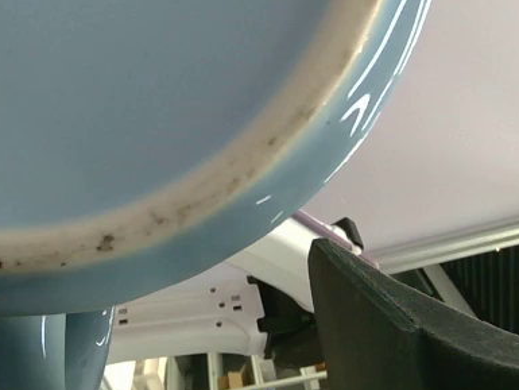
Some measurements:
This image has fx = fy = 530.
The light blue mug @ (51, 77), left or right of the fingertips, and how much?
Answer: 1.3 centimeters left.
